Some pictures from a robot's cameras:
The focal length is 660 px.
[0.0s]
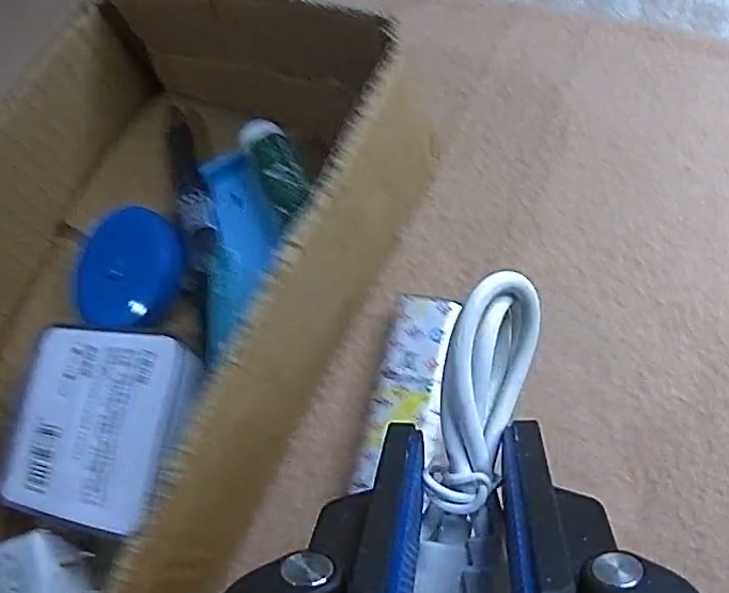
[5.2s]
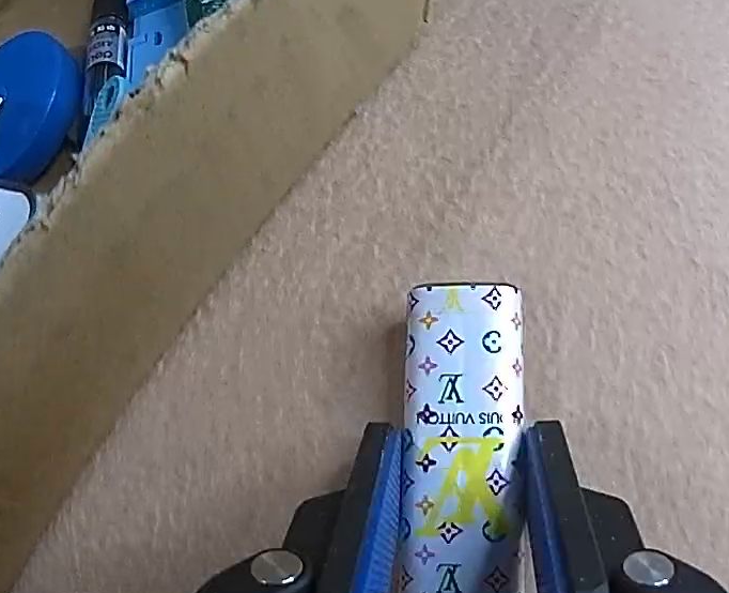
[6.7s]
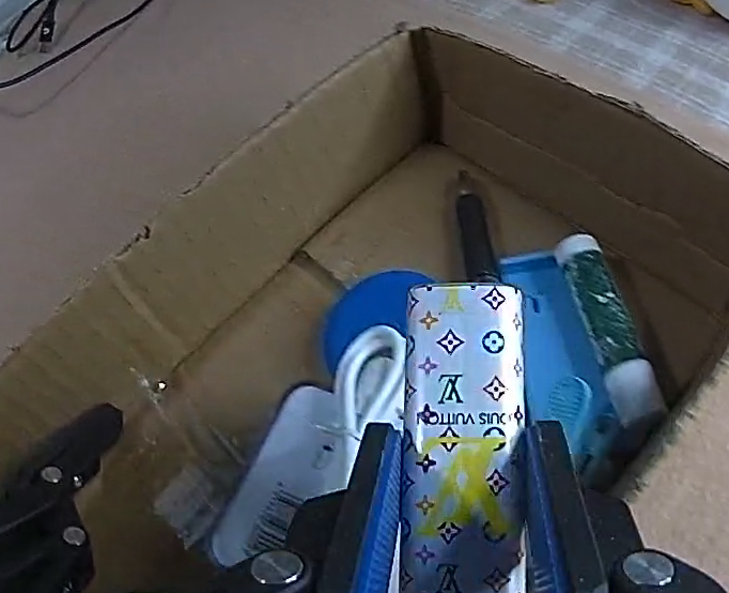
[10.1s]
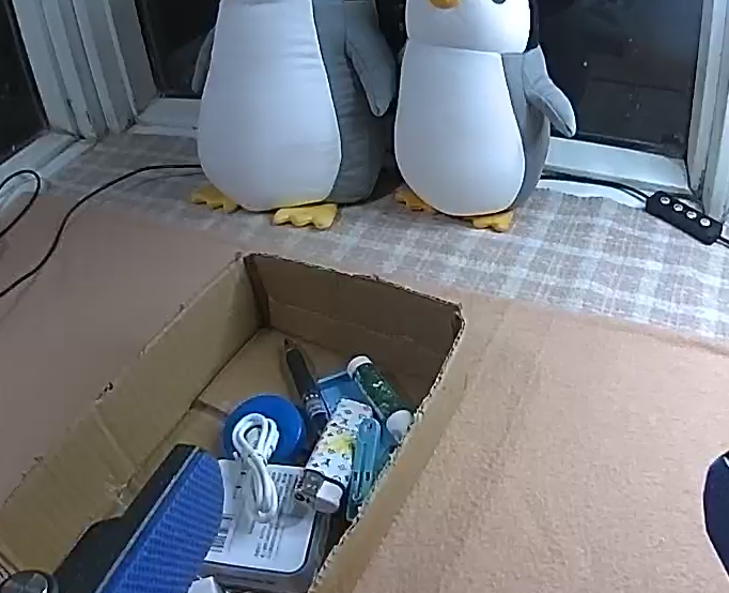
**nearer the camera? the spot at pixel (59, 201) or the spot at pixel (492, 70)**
spot at pixel (492, 70)

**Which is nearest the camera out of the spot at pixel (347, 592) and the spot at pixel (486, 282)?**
spot at pixel (347, 592)

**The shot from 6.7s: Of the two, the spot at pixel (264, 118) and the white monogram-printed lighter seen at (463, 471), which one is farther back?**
spot at pixel (264, 118)

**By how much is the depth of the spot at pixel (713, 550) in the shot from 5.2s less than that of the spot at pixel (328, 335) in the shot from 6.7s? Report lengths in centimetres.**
12.2

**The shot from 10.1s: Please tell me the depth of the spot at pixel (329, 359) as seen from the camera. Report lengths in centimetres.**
43.8

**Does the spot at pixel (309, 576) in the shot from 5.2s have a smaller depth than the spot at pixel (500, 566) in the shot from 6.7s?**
Yes.

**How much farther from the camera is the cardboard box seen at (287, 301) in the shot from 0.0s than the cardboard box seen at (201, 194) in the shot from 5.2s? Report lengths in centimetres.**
4.5

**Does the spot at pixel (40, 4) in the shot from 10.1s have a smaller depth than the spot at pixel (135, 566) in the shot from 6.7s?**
No.

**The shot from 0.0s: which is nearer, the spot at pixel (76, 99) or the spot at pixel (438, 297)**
spot at pixel (438, 297)

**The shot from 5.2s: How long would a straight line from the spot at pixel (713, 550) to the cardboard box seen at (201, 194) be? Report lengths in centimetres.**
12.4

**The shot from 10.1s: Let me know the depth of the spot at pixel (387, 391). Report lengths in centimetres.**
37.9

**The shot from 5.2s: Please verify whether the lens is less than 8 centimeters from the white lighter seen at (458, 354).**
No.

